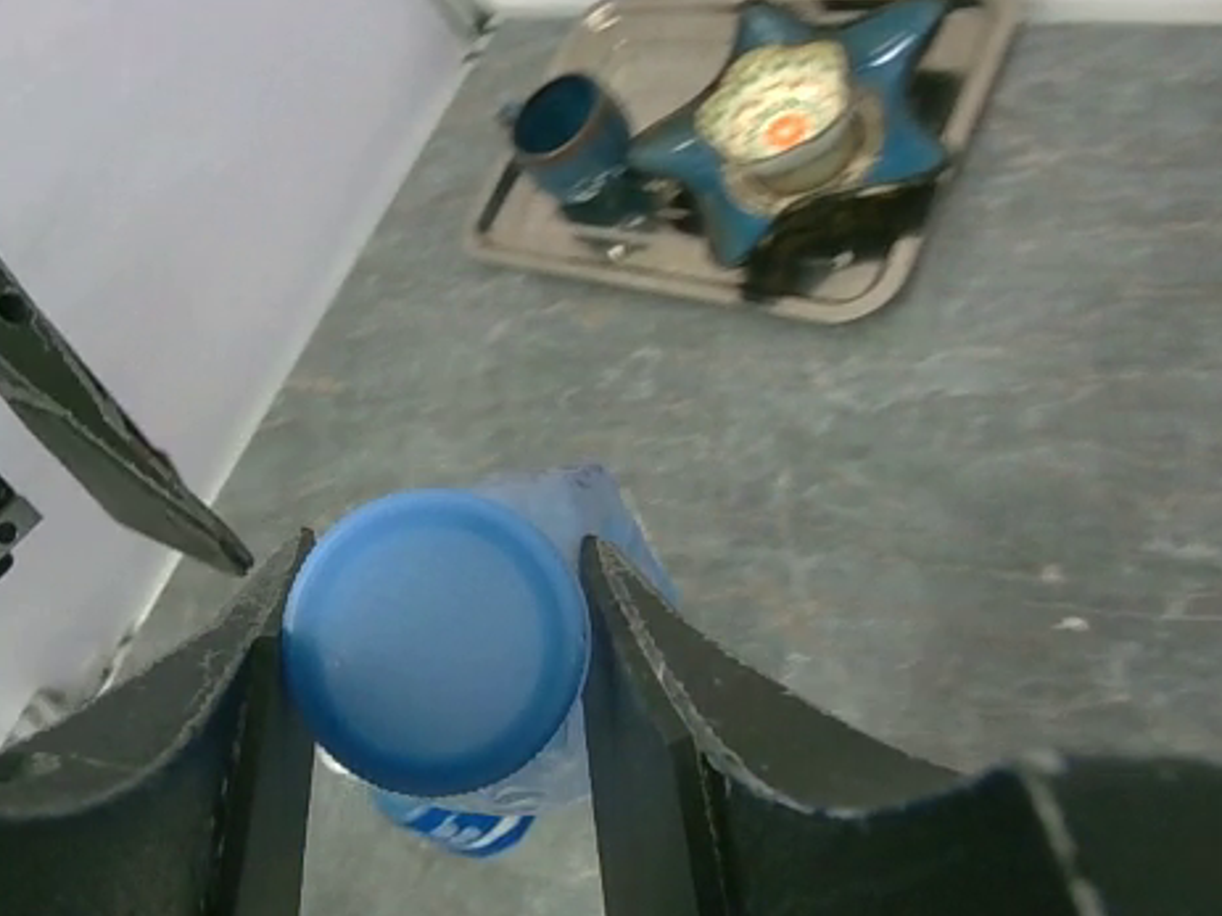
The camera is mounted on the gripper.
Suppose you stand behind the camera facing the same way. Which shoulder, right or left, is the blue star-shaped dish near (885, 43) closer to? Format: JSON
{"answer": "right"}
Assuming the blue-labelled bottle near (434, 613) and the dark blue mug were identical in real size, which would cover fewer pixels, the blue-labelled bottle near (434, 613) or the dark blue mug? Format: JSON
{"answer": "the dark blue mug"}
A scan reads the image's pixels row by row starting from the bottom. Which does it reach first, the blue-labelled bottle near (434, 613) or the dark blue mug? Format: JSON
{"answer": "the blue-labelled bottle"}
